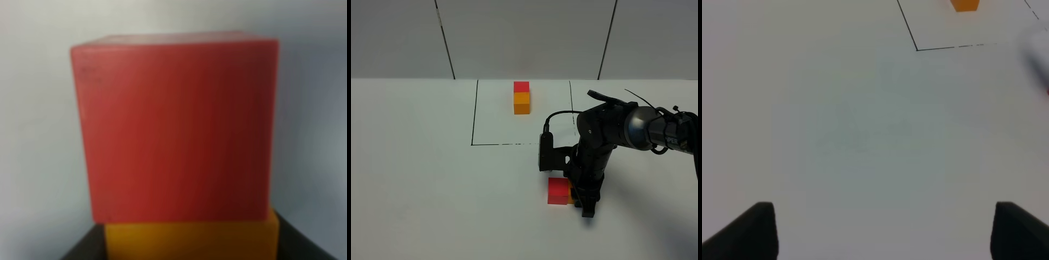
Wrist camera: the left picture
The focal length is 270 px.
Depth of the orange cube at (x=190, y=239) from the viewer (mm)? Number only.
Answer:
75
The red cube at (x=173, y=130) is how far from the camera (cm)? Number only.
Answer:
6.5
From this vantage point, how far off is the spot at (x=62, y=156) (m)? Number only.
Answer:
0.102
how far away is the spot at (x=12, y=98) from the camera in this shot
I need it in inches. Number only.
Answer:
3.7
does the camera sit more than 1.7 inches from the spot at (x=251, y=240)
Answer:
Yep.
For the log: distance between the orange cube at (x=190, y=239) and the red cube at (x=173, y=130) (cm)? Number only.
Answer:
3.2
